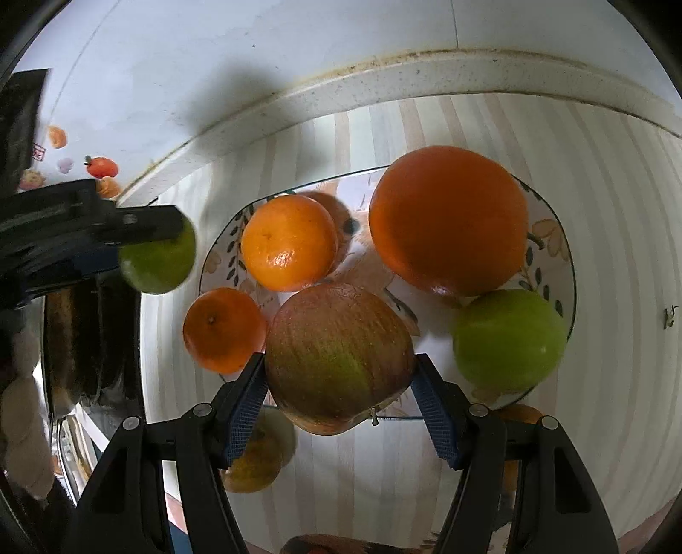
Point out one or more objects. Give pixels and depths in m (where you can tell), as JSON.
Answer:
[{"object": "small orange", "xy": [224, 328], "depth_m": 0.156}, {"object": "floral plate", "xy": [550, 238], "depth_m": 0.118}, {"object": "pan", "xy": [72, 341]}, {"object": "green apple", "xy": [509, 336], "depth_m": 0.095}, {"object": "striped counter", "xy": [605, 179]}, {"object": "red-green apple", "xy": [338, 358], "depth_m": 0.085}]

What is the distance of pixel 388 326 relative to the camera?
9.4cm

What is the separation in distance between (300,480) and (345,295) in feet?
0.593

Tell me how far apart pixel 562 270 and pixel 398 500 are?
0.638 feet

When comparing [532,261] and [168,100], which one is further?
[168,100]

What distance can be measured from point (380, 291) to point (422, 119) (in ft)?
0.499

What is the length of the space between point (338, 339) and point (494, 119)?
21.9 centimetres

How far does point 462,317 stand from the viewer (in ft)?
0.380

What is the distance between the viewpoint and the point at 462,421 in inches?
2.59

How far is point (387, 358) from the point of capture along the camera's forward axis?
88 mm

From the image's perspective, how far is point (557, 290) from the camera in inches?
4.53

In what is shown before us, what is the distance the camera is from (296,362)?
0.089 metres

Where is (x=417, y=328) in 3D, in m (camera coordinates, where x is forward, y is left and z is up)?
(0.158, -0.048, -0.024)

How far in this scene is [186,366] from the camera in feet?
0.786

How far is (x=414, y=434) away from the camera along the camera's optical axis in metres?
0.155

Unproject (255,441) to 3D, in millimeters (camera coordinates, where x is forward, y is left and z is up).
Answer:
(167, 64, -114)

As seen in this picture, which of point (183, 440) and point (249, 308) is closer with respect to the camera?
point (183, 440)

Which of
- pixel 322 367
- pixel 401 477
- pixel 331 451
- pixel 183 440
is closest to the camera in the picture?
pixel 183 440
